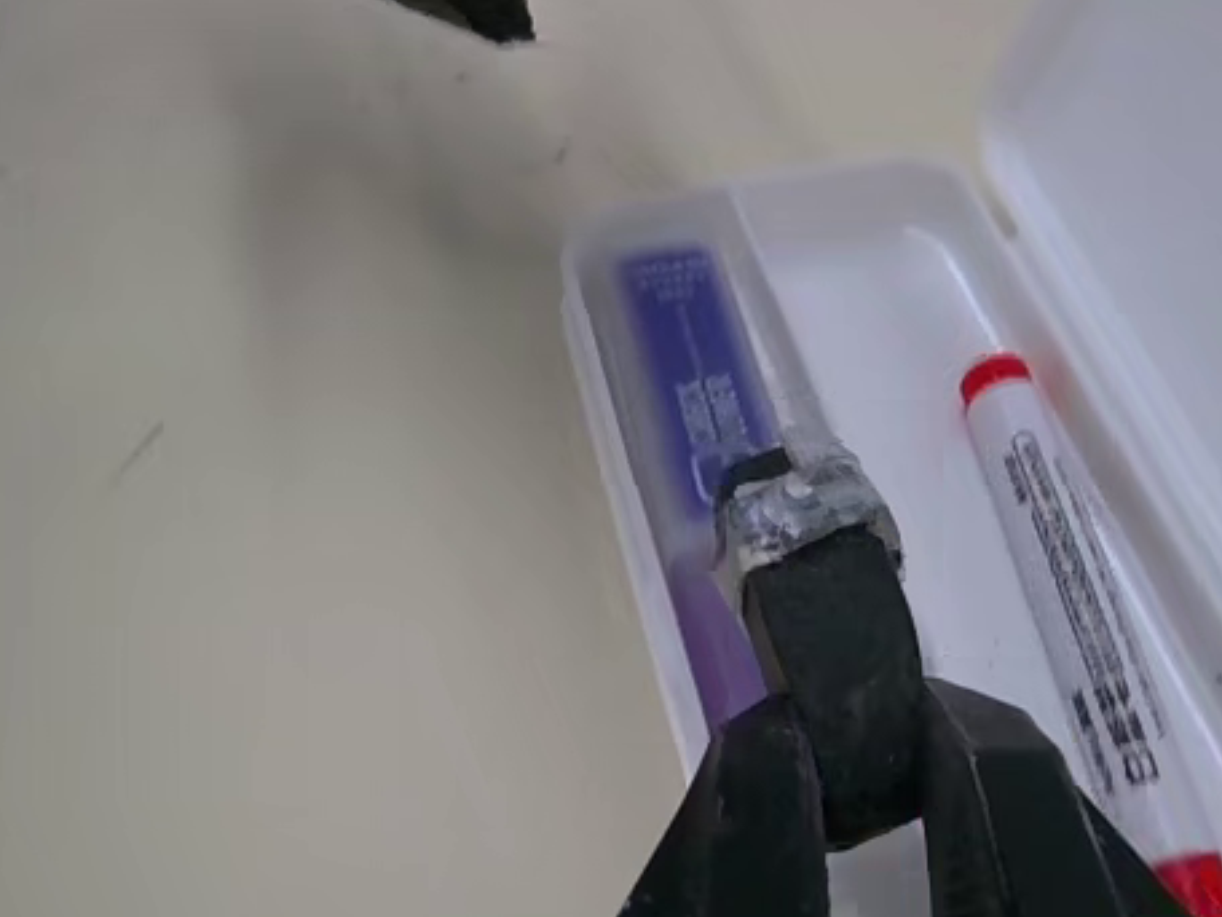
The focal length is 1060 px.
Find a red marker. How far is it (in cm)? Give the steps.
Pixel: (1137, 776)
Endpoints: (1076, 741), (1162, 710)
Span in the image = √((1162 - 1076)² + (741 - 710)²) = 91 px
True span ≈ 1.4 cm
Distance from the camera = focal length · true span / span in the image = 1060 · 1.4 / 91 = 16.3 cm
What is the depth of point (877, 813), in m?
0.09
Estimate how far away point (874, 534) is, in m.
0.10
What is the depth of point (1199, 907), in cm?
14.8
